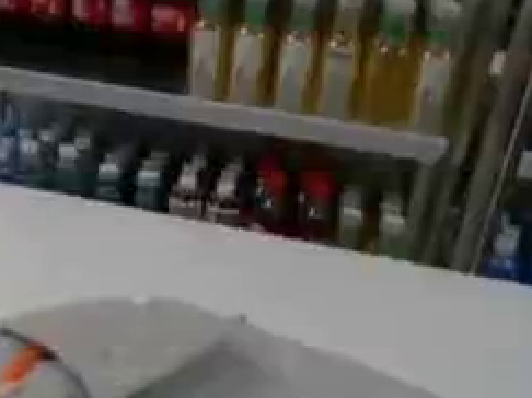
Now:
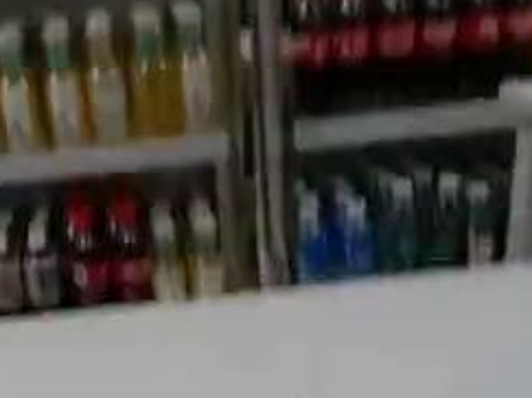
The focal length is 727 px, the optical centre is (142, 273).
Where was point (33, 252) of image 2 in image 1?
[219, 199]
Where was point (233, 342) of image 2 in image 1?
[444, 302]
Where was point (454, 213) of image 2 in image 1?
out of view
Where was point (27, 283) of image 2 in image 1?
hidden
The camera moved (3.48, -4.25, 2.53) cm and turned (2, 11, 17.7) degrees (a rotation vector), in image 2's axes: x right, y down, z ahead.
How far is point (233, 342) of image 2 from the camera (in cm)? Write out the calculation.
In image 1: (444, 302)
Lens distortion: small
With the camera's turn undone = (444, 302) rotated by (-2, -11, -17.7) degrees = (291, 257)
Shift in y = 257 - 342 = -85 px
Pixels from centre = 257 - 273 = -16 px
Depth = (focal length · move down - pixels from centre · move ahead) / shift = (727 · (-4.25) - (-16) · 2.53) / (-85) = (-3089.75 - (-40.48)) / (-85) = -3049.27 / (-85) = 35.9 cm
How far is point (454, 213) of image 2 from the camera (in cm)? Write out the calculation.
In image 1: out of view, so can't triangulate
Depth ≈ 117.9 cm
